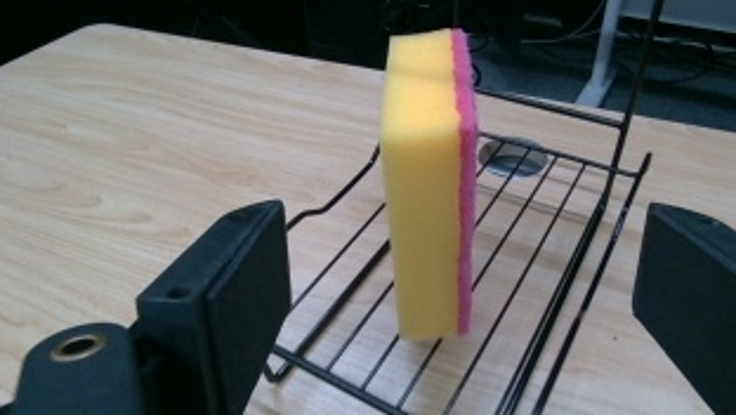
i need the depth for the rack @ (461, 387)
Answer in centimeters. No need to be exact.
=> The depth is 24 cm.
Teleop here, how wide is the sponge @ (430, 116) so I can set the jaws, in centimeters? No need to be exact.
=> The sponge @ (430, 116): about 3 cm.
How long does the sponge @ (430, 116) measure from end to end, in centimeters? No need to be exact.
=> 12 cm end to end.
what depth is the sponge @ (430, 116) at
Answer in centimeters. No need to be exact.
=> 16 cm or so.
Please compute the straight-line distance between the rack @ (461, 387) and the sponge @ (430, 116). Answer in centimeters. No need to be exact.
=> Somewhere around 14 cm.
